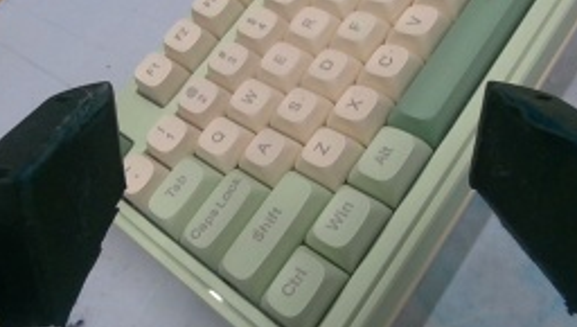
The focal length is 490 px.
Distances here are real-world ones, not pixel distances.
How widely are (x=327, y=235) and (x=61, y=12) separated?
0.275m

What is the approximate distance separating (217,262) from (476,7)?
12.1cm

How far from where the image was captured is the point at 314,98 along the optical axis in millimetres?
170

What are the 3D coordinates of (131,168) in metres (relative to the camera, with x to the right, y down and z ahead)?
(-0.058, 0.002, 0.179)

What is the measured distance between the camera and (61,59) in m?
0.296

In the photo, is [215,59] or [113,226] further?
[113,226]

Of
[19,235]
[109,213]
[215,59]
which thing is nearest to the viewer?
[19,235]

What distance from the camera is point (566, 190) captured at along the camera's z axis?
3.22 inches

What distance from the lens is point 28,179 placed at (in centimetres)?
7.0

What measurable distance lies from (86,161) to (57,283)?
0.022 m

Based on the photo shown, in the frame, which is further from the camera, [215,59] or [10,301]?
[215,59]

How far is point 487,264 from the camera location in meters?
0.153

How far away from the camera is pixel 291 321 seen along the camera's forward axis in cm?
13.8

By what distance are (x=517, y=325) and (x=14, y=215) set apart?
133mm

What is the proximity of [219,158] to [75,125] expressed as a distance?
0.290 ft

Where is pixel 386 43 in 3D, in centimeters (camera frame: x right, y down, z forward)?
(3.5, -4.3, 17.6)

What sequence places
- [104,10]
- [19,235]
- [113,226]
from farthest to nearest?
[104,10]
[113,226]
[19,235]

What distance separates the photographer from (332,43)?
0.182 m

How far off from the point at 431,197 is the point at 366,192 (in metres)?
0.019

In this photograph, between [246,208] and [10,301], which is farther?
[246,208]

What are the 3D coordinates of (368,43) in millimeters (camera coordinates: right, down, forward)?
(29, -43, 175)

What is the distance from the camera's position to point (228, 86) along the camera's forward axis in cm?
18.8

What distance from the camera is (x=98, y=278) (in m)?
0.205
